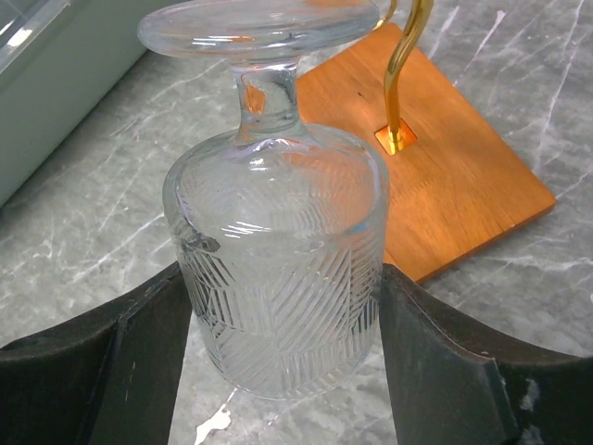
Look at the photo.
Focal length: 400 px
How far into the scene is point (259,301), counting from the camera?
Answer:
109 mm
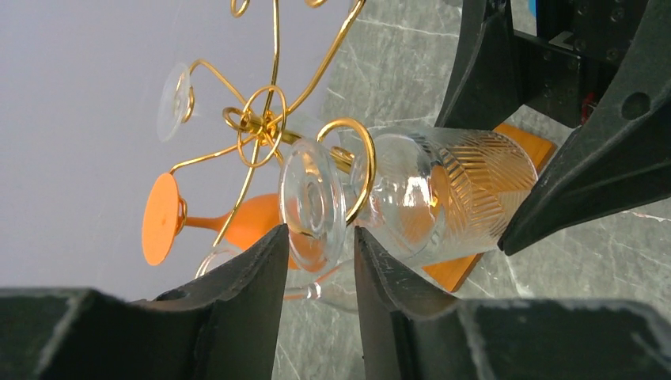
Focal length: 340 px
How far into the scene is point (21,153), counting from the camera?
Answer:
417 mm
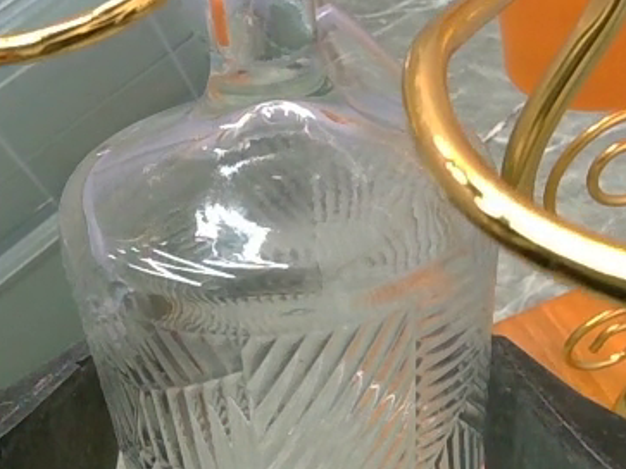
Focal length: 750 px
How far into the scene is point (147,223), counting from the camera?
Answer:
102 mm
